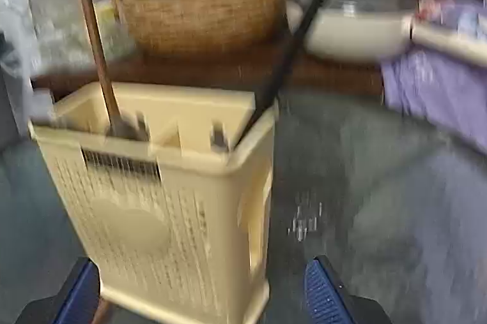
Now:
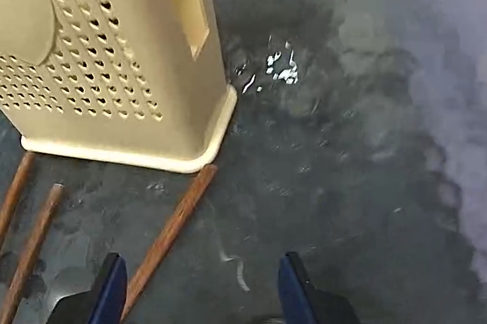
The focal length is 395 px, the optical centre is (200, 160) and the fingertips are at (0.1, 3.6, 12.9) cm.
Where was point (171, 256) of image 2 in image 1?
out of view
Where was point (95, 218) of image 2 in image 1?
out of view
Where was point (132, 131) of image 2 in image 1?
[195, 311]
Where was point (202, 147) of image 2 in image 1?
out of view
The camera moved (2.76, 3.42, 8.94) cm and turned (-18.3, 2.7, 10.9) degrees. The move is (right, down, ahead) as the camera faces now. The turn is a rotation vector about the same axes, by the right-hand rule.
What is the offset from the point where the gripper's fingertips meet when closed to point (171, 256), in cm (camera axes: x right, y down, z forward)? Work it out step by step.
In image 1: out of view, so can't triangulate
Depth by eye ≈ 17.2 cm
Right of the camera = (x - centre x) × depth / focal length = (171 - 200) × 17.2 / 395 = -1.3 cm
Down from the camera = (y - centre y) × depth / focal length = (256 - 160) × 17.2 / 395 = 4.2 cm
From the fingertips = (right, down, depth) - fingertips = (-1.3, 4.2, 17.2) - (0.1, 3.6, 12.9) = (-1.4, 0.6, 4.3) cm
Between the fingers? no
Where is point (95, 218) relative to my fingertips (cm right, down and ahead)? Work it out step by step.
In image 1: out of view, so can't triangulate
Depth by eye ≈ 19.4 cm
Right of the camera ≈ -5.4 cm
Down from the camera ≈ 3.0 cm
From the fingertips = (right, down, depth) - fingertips = (-5.4, 3.0, 19.4) - (0.1, 3.6, 12.9) = (-5.5, -0.6, 6.5) cm
Between the fingers? no
